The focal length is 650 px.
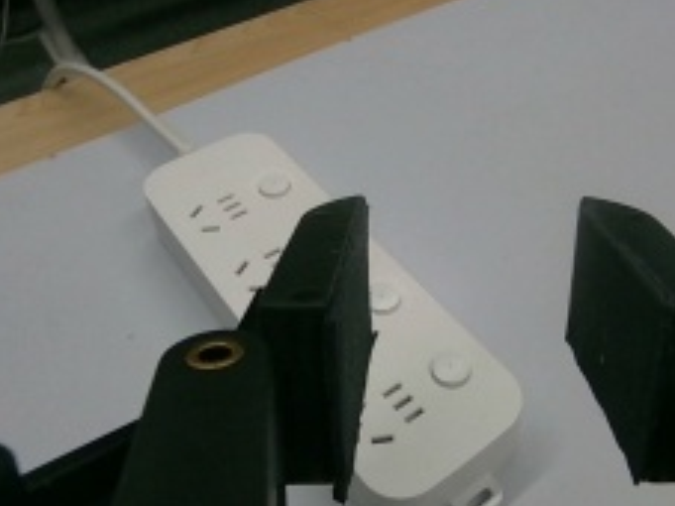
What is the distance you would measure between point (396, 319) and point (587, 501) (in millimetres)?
99

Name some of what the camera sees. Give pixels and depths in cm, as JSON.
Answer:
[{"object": "power strip", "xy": [423, 370], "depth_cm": 23.7}]

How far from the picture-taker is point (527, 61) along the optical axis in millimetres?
430

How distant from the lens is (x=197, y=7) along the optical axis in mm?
1837

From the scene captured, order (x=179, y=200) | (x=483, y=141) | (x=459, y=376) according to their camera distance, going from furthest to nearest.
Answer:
(x=483, y=141)
(x=179, y=200)
(x=459, y=376)

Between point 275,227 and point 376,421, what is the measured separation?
0.11 m

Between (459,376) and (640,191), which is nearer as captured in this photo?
(459,376)

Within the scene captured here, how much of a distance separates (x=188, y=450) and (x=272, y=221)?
236 mm

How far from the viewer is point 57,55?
1701 millimetres

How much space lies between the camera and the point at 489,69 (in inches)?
16.70

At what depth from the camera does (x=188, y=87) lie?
458 millimetres

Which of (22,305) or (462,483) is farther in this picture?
(22,305)

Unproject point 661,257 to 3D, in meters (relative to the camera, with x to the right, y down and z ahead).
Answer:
(0.044, 0.001, 0.083)

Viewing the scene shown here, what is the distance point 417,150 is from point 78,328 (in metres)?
0.20

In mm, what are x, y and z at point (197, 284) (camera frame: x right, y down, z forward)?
(-62, 14, 301)

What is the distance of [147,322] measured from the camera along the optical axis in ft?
0.99

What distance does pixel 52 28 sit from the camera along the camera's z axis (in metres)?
1.65

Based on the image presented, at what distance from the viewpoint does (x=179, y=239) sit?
29.2 cm
